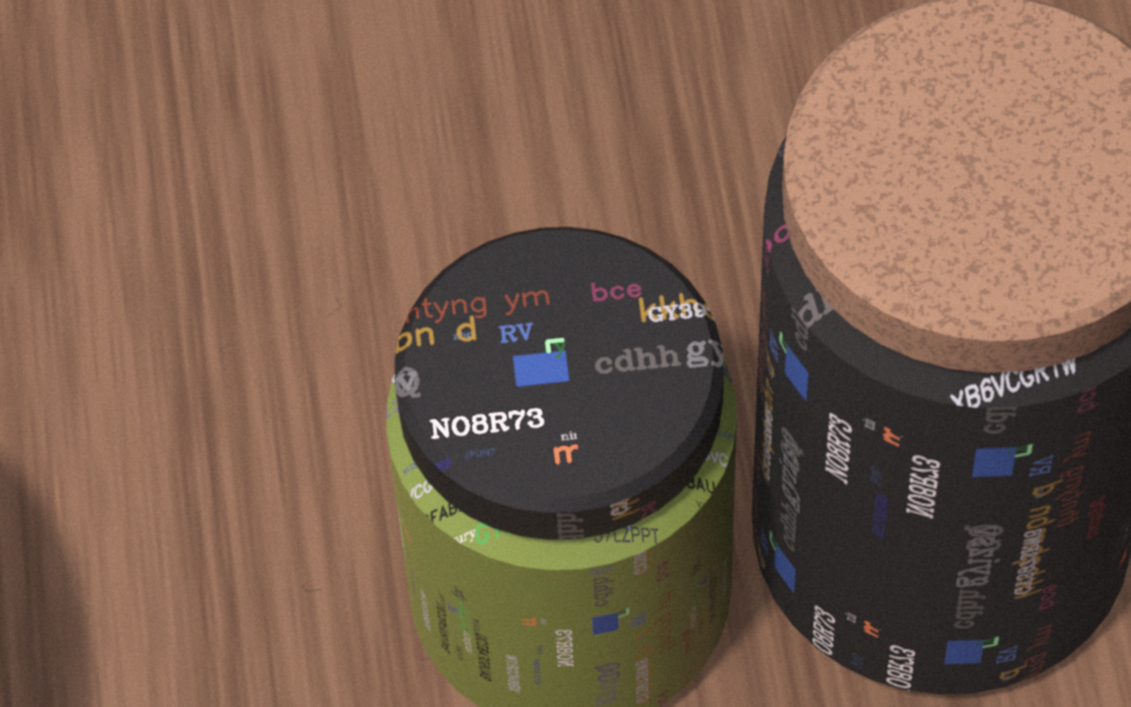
[request] Compute the norm of the vector from point x=170, y=468 to the jar near x=950, y=345. Give it in mm. A rough figure will do.
[reply] 216 millimeters.
[request] is point x=1031, y=495 nearer to camera compared to point x=386, y=478
[reply] Yep.
[request] If I'm looking through this camera, how far away is the jar near x=950, y=345? Give it in mm. A rough figure will do.
[reply] 646 millimeters.
[request] Of point x=1117, y=197 and point x=170, y=468, which is a longer way from the camera?
[reply] Point x=170, y=468.
[request] Quick one: how much further out is point x=287, y=260 than point x=810, y=192? Give it in mm. A rough figure will do.
[reply] 167 millimeters.
[request] I need to know: is point x=965, y=216 over 430 millimeters from the camera?
[reply] Yep.
